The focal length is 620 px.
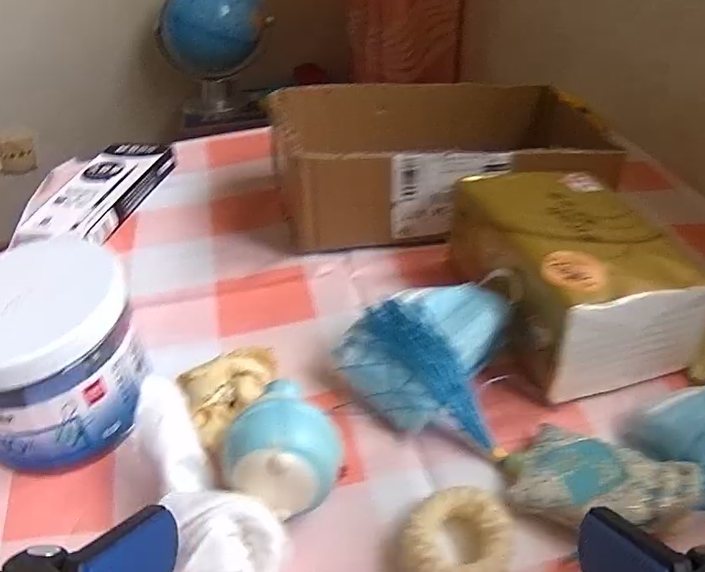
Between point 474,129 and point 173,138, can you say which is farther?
point 173,138

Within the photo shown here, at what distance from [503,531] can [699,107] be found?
44.4cm

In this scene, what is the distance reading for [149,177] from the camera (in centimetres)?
47.5

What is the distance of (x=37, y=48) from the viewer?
44.51 inches

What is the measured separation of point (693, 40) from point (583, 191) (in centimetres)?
27.3

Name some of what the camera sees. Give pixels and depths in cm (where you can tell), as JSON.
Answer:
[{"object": "woven cream ring", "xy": [459, 541]}, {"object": "knotted white sock", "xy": [221, 555], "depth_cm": 18.8}]

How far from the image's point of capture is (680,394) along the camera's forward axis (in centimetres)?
25.5

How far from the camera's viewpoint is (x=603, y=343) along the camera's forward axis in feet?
0.868

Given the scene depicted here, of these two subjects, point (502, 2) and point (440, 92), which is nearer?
point (440, 92)

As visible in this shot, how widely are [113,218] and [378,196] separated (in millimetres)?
197

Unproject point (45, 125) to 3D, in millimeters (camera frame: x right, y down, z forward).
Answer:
(-684, -377, 1232)

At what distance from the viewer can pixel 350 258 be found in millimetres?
387

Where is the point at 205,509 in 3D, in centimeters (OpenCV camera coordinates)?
(-5.1, 7.6, 19.8)

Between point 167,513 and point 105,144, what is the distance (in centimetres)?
133.3

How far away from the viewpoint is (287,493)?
8.38 inches

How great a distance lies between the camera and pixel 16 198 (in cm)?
130.1

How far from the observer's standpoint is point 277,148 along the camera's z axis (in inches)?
16.96

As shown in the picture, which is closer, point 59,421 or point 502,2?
point 59,421
